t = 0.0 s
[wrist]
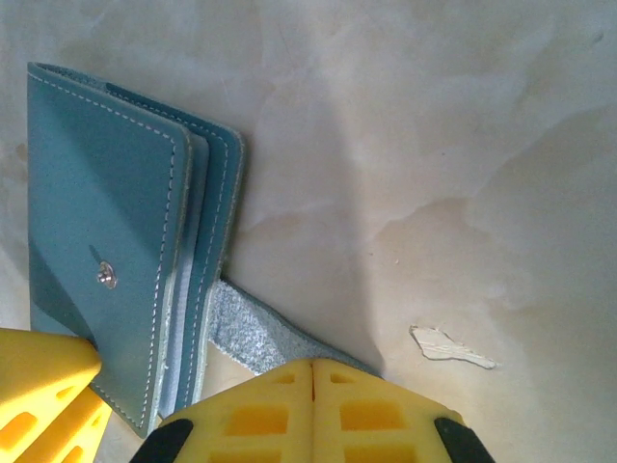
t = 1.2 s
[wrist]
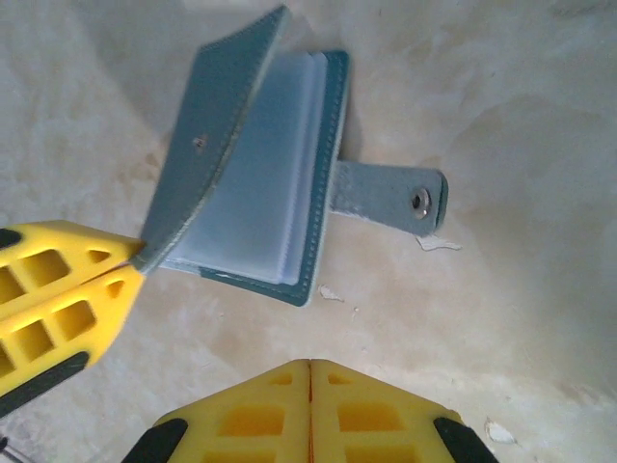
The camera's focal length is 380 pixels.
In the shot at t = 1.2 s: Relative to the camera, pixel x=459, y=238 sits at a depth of 13.4 centimeters.
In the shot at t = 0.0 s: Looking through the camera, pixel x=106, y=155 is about 10.0 centimeters away.
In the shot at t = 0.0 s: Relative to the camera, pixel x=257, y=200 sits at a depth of 9.6 centimeters.
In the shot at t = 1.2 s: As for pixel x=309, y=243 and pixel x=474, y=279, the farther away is pixel x=309, y=243.
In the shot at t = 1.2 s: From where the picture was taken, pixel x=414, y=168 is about 13.0 centimeters away.
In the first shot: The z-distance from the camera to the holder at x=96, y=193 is 10.7 centimeters.
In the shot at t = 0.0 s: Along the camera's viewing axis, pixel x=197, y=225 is 9.8 centimeters out.
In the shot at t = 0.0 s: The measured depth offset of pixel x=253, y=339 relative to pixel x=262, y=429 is 3.3 centimeters.
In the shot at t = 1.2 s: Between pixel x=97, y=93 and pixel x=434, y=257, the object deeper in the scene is pixel x=97, y=93.
